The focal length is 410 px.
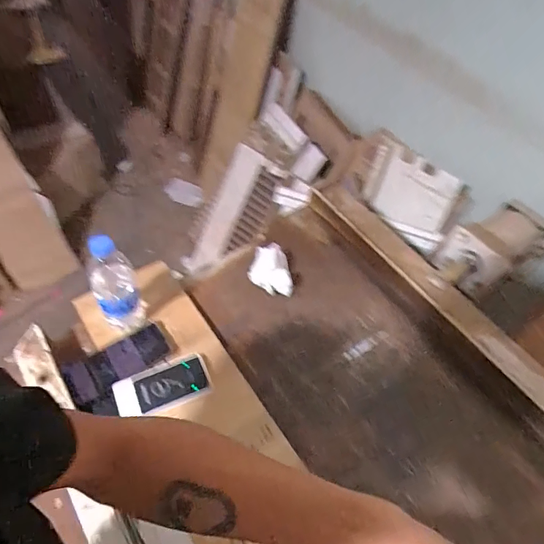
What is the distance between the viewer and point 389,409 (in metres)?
0.719

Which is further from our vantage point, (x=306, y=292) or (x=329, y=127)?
(x=329, y=127)

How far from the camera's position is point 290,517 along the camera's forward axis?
323 millimetres

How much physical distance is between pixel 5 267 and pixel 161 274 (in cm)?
106.3

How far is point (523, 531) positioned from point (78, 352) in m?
0.786

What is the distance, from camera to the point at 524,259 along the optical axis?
868 mm

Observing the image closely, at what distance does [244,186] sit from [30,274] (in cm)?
91.9

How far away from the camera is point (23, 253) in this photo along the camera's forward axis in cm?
154.9

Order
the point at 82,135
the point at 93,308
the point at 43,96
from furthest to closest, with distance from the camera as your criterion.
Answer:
the point at 82,135, the point at 43,96, the point at 93,308

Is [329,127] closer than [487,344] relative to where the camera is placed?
No

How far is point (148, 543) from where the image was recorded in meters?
0.529

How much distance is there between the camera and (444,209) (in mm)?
1049

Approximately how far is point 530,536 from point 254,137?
1.262m

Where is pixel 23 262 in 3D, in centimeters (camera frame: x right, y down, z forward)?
(-95.2, -3.5, 157.3)

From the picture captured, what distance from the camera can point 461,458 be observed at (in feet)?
2.255

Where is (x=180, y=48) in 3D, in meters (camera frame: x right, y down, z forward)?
(-0.339, -0.831, 1.530)

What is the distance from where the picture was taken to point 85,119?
155.8 centimetres

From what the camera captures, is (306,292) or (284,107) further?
(284,107)

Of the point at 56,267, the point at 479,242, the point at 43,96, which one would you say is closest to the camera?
the point at 479,242

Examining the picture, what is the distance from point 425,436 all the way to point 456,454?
59mm

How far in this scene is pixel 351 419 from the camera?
0.721 m

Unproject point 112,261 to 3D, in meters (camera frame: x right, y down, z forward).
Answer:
(-0.256, -0.017, 0.662)

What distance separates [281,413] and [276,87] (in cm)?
107.9
